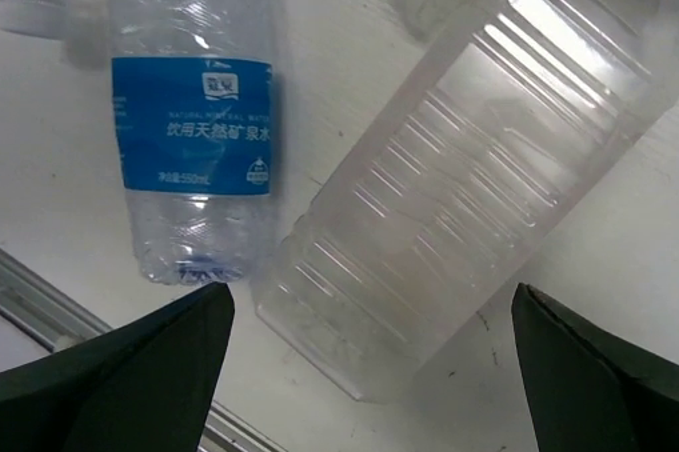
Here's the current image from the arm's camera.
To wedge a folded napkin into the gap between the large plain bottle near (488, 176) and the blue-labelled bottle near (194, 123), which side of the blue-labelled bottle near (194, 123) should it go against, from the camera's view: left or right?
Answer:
right
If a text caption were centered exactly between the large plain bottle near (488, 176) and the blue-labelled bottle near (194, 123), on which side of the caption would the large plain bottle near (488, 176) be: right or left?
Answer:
right
